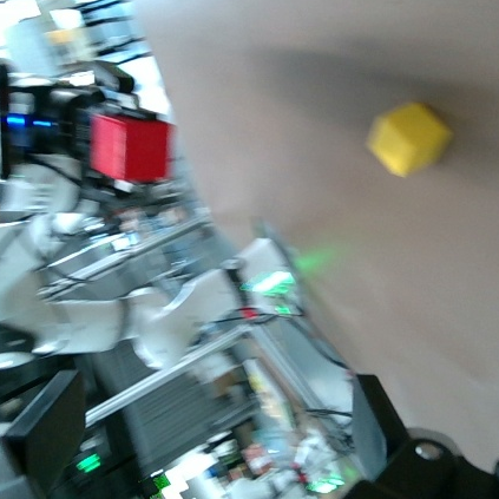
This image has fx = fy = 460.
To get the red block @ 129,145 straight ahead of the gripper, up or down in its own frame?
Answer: up
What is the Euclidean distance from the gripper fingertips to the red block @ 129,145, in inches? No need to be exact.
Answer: 11 in
